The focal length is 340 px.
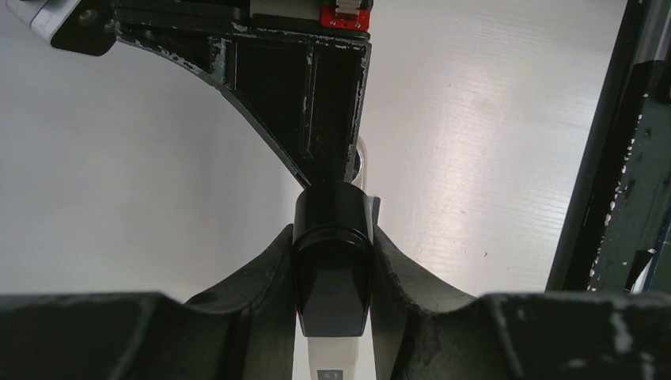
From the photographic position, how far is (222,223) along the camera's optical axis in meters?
0.280

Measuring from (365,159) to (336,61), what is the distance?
14.5 cm

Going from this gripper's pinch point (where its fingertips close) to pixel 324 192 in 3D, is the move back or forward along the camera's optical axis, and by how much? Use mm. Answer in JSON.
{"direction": "back", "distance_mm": 33}

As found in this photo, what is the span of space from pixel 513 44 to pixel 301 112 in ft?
0.760

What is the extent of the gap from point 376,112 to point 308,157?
0.471 ft

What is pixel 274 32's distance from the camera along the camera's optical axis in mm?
131

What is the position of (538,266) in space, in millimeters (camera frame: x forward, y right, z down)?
(318, 187, 69)

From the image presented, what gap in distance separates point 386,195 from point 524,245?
0.458ft

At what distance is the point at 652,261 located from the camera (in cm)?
32.6

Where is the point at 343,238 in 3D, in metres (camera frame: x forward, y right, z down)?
(0.103, 0.002, 0.014)

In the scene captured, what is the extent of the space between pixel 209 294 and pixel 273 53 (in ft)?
0.318

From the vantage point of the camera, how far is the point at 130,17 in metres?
0.127

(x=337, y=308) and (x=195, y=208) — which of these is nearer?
(x=337, y=308)

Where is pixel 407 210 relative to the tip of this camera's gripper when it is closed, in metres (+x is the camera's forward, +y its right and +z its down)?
(0.145, 0.061, -0.003)

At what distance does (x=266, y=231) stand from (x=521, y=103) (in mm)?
243

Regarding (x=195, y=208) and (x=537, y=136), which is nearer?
(x=195, y=208)

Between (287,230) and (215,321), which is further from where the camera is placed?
(287,230)

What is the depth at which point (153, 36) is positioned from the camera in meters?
0.131

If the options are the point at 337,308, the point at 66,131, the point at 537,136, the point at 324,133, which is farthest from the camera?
the point at 537,136

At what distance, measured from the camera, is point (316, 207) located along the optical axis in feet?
0.367

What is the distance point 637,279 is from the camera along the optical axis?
0.328m

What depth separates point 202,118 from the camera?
0.266 m

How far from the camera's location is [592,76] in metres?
0.294

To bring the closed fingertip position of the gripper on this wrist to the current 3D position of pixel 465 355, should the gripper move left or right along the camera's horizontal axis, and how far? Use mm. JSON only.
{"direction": "right", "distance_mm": 18}

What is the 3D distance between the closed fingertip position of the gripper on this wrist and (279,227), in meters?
0.144

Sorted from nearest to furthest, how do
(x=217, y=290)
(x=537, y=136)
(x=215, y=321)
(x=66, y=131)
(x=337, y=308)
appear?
(x=215, y=321)
(x=217, y=290)
(x=337, y=308)
(x=66, y=131)
(x=537, y=136)

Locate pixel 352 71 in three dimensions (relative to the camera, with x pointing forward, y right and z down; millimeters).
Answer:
(136, 6, -48)
